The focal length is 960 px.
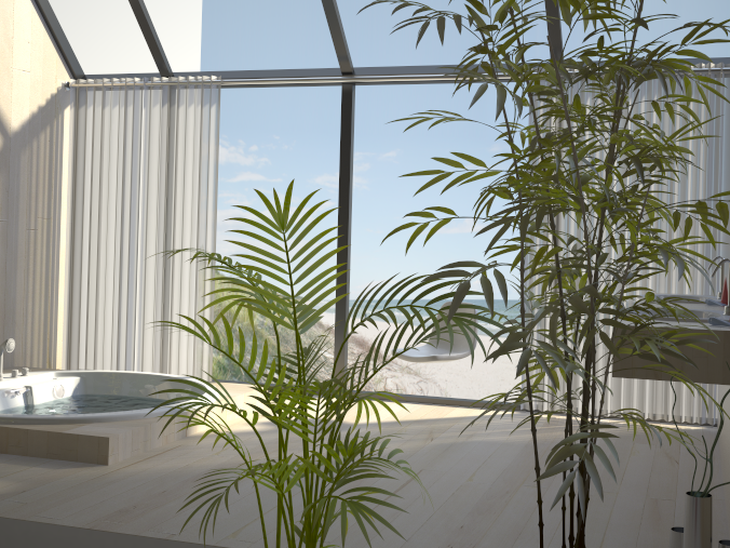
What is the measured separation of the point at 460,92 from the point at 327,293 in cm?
1443

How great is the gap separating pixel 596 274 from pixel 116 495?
2429 millimetres

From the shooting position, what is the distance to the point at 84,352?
6.85 metres

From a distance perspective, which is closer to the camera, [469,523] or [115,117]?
[469,523]

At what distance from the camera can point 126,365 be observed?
6.69m

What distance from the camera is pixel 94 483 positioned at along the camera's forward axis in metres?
4.02

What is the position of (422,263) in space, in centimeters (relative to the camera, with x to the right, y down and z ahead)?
(100, -19, 1641)

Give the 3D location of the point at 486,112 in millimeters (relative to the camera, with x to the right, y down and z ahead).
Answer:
(2079, -2754, 16183)

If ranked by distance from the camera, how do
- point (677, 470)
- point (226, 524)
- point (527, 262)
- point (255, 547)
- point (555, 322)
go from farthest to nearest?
point (527, 262) > point (677, 470) > point (226, 524) > point (255, 547) > point (555, 322)

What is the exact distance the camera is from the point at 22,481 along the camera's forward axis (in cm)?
403

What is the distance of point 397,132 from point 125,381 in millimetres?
10933

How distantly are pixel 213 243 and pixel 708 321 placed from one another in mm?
3947

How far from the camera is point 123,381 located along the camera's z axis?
6.08 m

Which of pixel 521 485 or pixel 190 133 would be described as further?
pixel 190 133

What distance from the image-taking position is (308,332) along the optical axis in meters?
16.4

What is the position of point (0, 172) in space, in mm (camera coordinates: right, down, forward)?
(-2341, -656, 6222)

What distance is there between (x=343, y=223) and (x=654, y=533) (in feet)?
10.8

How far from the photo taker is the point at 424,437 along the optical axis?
508cm

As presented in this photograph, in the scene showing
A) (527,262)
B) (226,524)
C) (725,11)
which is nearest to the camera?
(226,524)

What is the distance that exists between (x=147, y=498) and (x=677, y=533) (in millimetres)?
1996

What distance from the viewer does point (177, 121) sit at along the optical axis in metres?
6.50

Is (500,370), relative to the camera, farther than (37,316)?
Yes

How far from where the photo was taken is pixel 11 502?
3732mm
